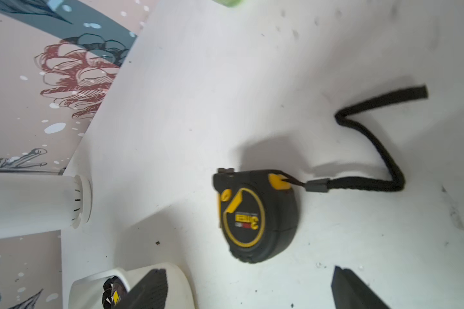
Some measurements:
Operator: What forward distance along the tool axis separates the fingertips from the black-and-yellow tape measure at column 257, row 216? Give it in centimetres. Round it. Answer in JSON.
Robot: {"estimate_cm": 5}
